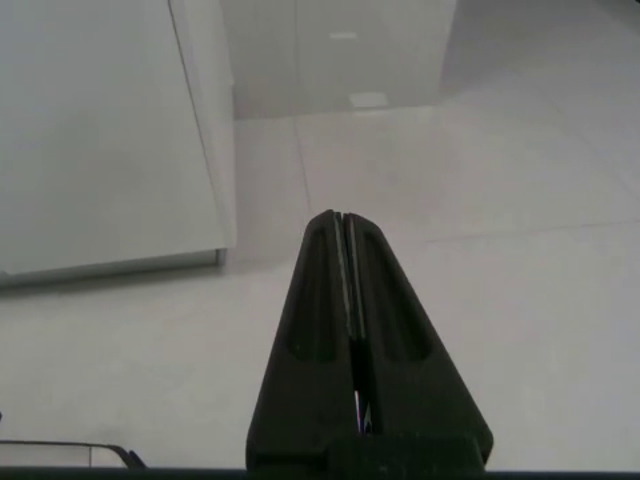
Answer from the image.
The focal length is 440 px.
The camera's distance to the spot at (599, 167) comes out to one thousand sixty-eight millimetres.
The spot at (202, 64) is at a depth of five hundred eighty-two millimetres.
Looking at the spot at (146, 211) and the spot at (415, 54), the camera sits closer to the spot at (146, 211).
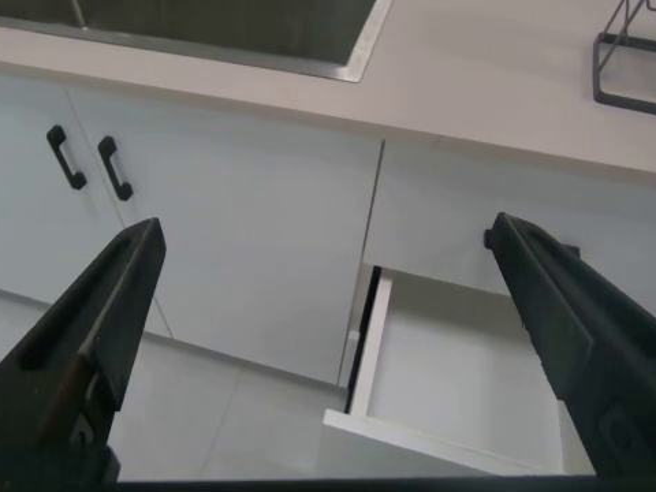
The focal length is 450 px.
The camera's distance to the spot at (252, 371) comes out to one thousand seventy-five millimetres.
The spot at (403, 342) is at a depth of seven hundred fifty-five millimetres.
Looking at the spot at (569, 25) and the spot at (280, 398), the camera sits closer to the spot at (569, 25).
